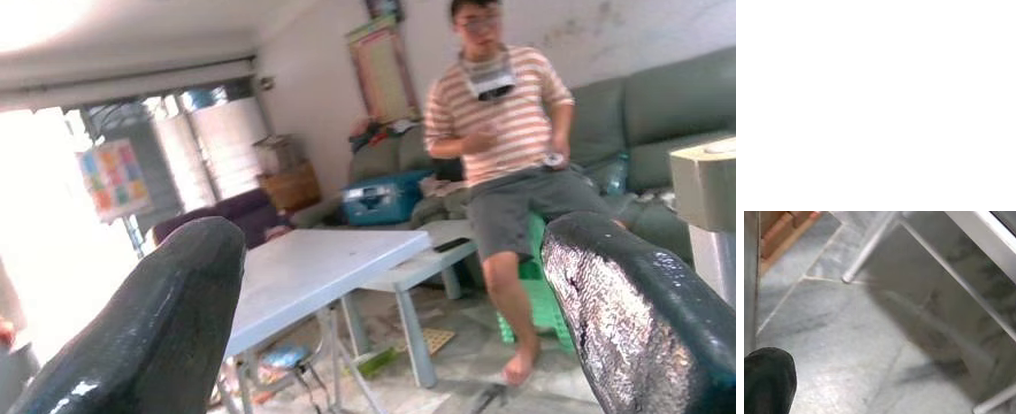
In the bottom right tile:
> Determine whether the marble floor seen at 868,392 is located at a distance greater than 10 inches from the camera. Answer yes or no.
Yes.
> Find which of the point at 949,360 and the point at 927,246 lies farther from the camera.
The point at 949,360.
> How far is the point at 759,383 located from the marble floor seen at 868,392? Write numbers in words.
Twenty-six inches.
> I'd like the distance from the camera to the point at 993,217. Write numbers in words.
Seventeen inches.
